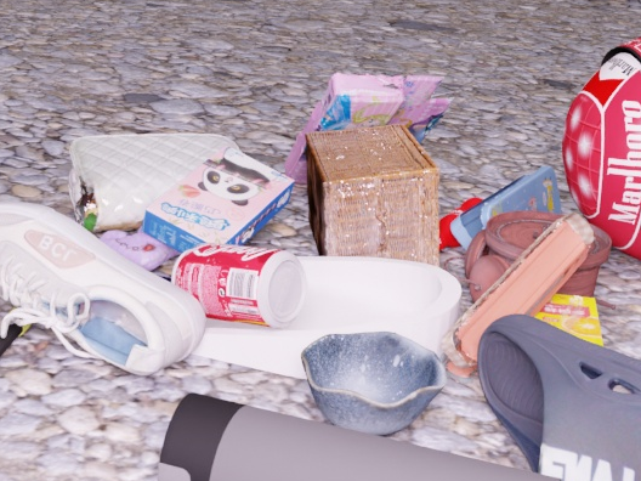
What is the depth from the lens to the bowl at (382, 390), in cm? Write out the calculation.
Edges: (306, 380), (445, 380)
Real size across the view: about 10.5 cm
Size in the image = 445 - 306 = 139 px
Focal length: about 1110 px
Distance from the camera = focal length * real size / size in the image = 1110 * 10.5 / 139 = 83.8 cm
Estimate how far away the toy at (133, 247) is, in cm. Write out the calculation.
Edges: (106, 231), (164, 263)
Real size across the view: about 6.6 cm
Size in the image = sqrt((164 - 106)^2 + (263 - 231)^2) = 66 px
Distance from the camera = focal length * real size / size in the image = 1110 * 6.6 / 66 = 111.0 cm
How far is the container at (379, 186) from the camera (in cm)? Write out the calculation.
Edges: (374, 126), (374, 257)
Real size across the view: about 13.5 cm
Size in the image = 257 - 126 = 131 px
Distance from the camera = focal length * real size / size in the image = 1110 * 13.5 / 131 = 114.4 cm
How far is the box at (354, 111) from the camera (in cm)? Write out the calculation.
Edges: (286, 159), (450, 99)
Real size across the view: about 20.1 cm
Size in the image = sqrt((450 - 286)^2 + (159 - 99)^2) = 175 px
Distance from the camera = focal length * real size / size in the image = 1110 * 20.1 / 175 = 127.5 cm
